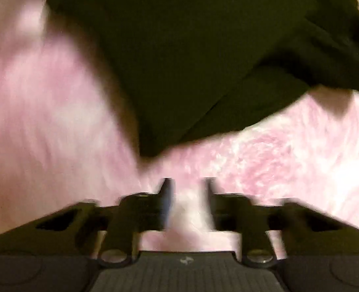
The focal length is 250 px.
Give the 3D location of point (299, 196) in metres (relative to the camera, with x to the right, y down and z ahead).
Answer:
(0.123, 0.054, 0.233)

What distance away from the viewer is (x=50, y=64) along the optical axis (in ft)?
0.689

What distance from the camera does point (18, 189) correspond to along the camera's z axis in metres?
0.191

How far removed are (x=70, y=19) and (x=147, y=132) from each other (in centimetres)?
14.8

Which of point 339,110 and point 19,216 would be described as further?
point 339,110

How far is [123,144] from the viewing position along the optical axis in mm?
212

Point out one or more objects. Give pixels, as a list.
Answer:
- black garment [206,20]

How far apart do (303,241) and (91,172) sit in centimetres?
18.1

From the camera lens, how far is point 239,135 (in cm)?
23.1

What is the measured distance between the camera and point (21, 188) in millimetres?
192

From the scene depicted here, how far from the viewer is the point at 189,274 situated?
5.3 cm

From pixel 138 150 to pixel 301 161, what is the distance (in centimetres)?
16.6

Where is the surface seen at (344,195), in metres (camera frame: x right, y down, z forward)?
(0.195, 0.063, 0.243)

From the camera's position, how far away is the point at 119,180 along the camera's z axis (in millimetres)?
206

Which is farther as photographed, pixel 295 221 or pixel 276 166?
pixel 276 166

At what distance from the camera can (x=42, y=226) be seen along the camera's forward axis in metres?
0.070

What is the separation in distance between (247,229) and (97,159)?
16.3 centimetres

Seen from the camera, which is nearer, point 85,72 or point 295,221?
point 295,221
